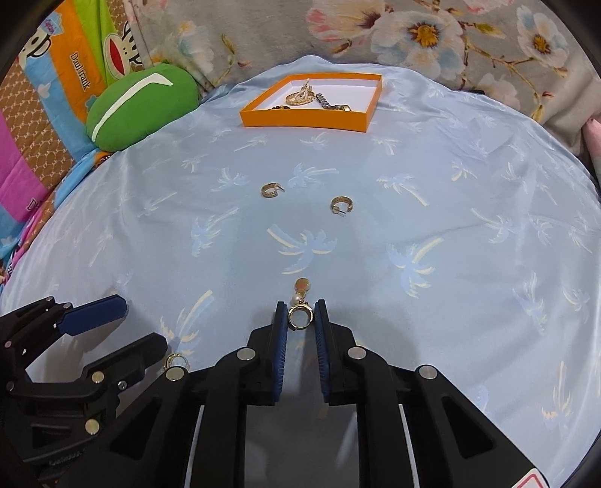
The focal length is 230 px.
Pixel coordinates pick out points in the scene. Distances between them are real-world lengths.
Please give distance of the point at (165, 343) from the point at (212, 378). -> I'd say 66 mm.
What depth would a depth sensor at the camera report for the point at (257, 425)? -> Its depth is about 90 mm.
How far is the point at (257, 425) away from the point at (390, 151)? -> Best guess: 281 mm.
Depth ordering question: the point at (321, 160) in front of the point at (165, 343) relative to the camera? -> no
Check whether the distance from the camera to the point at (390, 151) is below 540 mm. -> yes
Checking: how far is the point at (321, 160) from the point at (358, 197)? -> Close to 75 mm.
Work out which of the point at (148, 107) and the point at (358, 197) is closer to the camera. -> Closer: the point at (358, 197)
